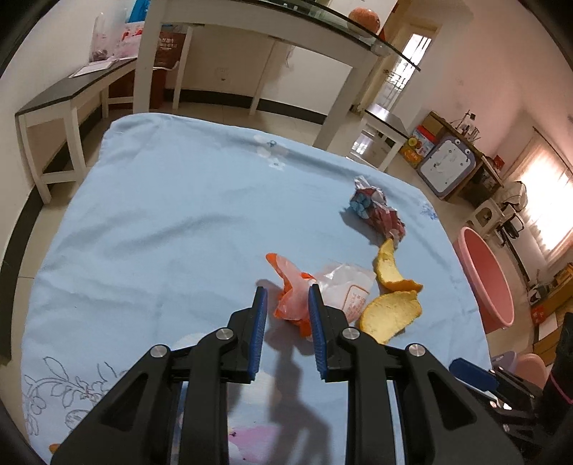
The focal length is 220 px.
Tell me which of the surface at column 400, row 83 and the surface at column 192, row 318 is more distant from the lens.
(A) the surface at column 192, row 318 (B) the surface at column 400, row 83
B
What's the camera's distance to the surface at column 331, row 211?
(A) 37.1 centimeters (B) 84.6 centimeters (C) 24.5 centimeters (D) 56.0 centimeters
C
In terms of depth, which comes first from the camera: the surface at column 403, row 82 or the surface at column 153, row 236?
(A) the surface at column 403, row 82 (B) the surface at column 153, row 236
B
Which one is farther, camera-wise: the surface at column 189, row 319 or the surface at column 464, row 140?
(A) the surface at column 189, row 319 (B) the surface at column 464, row 140
B
Estimate the distance that separates the surface at column 400, row 83 and the surface at column 464, row 140.
(A) 214.6 centimeters (B) 122.8 centimeters
B
